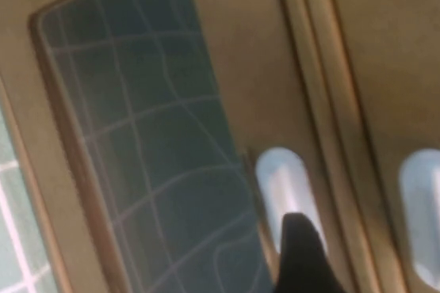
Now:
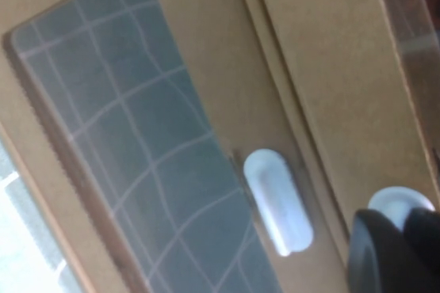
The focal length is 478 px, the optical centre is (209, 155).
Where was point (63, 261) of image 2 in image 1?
[46, 265]
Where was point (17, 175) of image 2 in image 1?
[16, 163]
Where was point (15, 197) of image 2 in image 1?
[9, 185]
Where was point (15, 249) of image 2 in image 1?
out of view
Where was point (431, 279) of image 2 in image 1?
on the gripper
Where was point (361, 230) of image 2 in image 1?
on the gripper
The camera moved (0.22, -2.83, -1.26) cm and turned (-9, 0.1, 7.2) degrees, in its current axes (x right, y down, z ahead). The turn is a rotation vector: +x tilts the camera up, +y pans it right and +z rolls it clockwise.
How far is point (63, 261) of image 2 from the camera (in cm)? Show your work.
Match in image 1: (46, 265)
Lens distortion: small
With the camera's turn undone = (46, 265) rotated by (9, -0.1, -7.2) degrees = (59, 207)
Parallax in y = 207 − 261 = -54 px
Pixels from centre = 207 − 155 = 52 px
Depth = (focal length × move down − pixels from centre × move ahead) / parallax = (478 × (-2.83) − 52 × (-1.26)) / (-54) = (-1352.74 − (-65.52)) / (-54) = -1287.22 / (-54) = 23.8 cm
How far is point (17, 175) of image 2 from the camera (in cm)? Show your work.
Match in image 1: (16, 163)
Lens distortion: small
With the camera's turn undone = (16, 163) rotated by (9, -0.1, -7.2) degrees = (12, 112)
Parallax in y = 112 − 175 = -63 px
Pixels from centre = 112 − 155 = -43 px
Depth = (focal length × move down − pixels from centre × move ahead) / parallax = (478 × (-2.83) − (-43) × (-1.26)) / (-63) = (-1352.74 − 54.18) / (-63) = -1406.92 / (-63) = 22.3 cm
